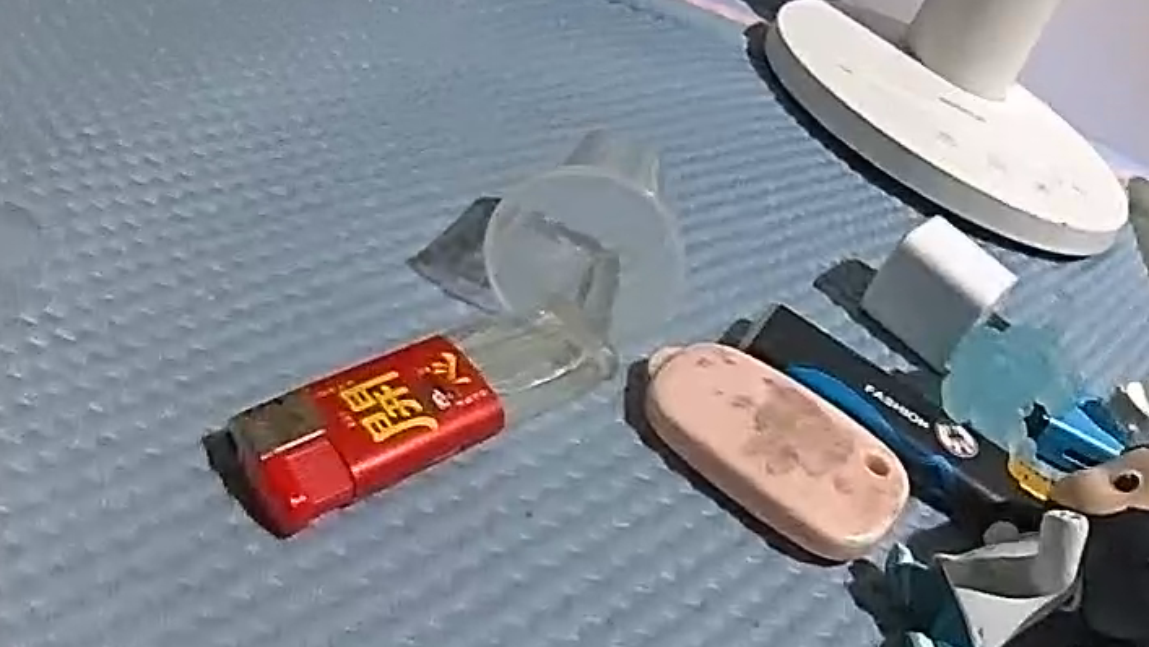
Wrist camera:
Question: If the robot turned its wrist camera as little as possible so that the red lighter just slipped out of view, would it turn left or right?
Answer: Right

Question: Should a rope on the red lighter be pulled leftwards to centre it in the frame?
Answer: No

